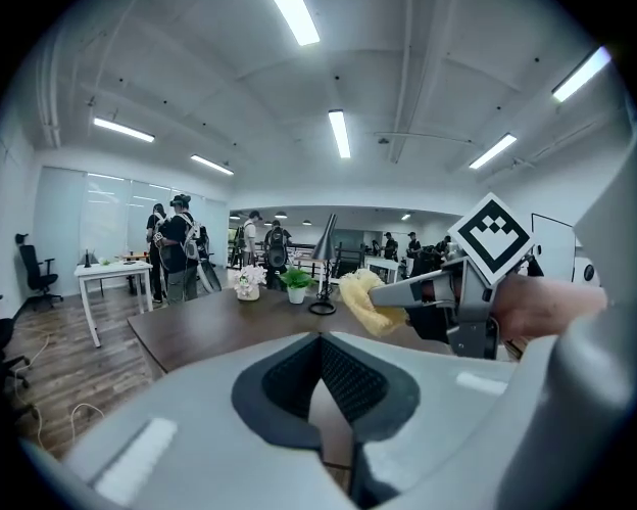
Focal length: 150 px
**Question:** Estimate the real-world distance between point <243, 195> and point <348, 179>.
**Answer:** 327 cm.

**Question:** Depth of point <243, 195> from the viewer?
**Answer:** 450 cm.

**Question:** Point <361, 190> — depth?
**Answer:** 364 cm.

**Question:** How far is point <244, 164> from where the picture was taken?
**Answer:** 418 cm.

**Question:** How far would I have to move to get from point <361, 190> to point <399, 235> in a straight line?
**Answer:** 192 cm.

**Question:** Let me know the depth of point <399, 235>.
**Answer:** 445 cm.

